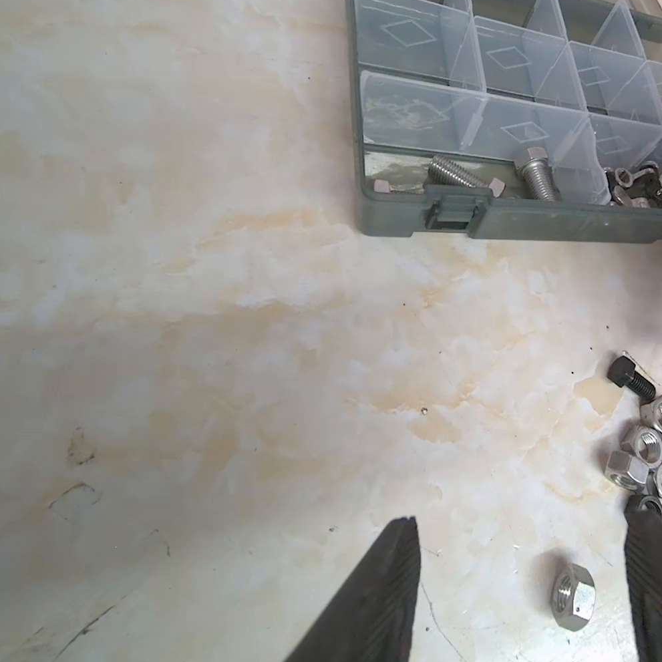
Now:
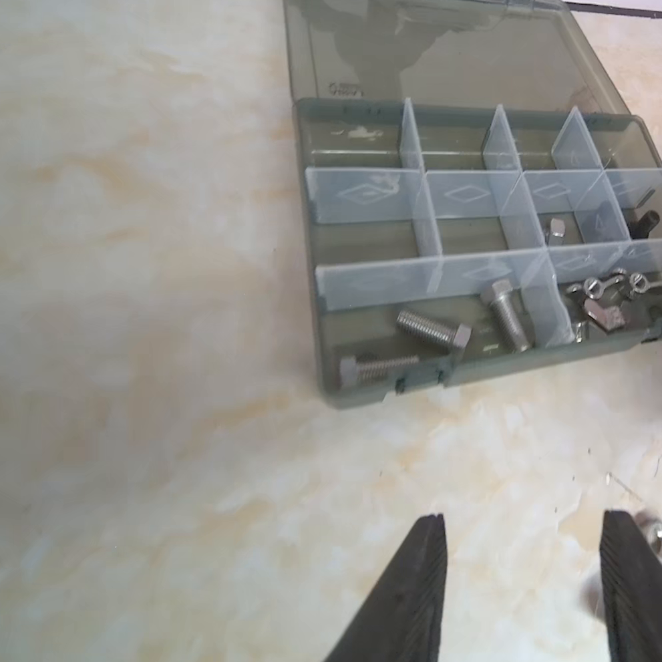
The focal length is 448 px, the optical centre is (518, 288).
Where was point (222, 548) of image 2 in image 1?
[240, 339]
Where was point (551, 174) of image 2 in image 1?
[596, 50]
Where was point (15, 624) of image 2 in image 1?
[24, 366]
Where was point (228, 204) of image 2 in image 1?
[263, 25]
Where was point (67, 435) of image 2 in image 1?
[86, 203]
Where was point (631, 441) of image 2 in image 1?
[648, 327]
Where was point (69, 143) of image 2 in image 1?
out of view
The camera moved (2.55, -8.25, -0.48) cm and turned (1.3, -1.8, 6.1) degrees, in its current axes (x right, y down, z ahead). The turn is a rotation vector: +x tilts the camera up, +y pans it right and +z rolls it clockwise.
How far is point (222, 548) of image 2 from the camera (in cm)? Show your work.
Same point in image 1: (240, 339)
Lens distortion: small, but non-square pixels can throw off triangulation
Estimated depth ≈ 23.1 cm
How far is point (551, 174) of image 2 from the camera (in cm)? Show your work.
Same point in image 1: (596, 50)
Lens distortion: small, but non-square pixels can throw off triangulation
Estimated depth ≈ 34.1 cm
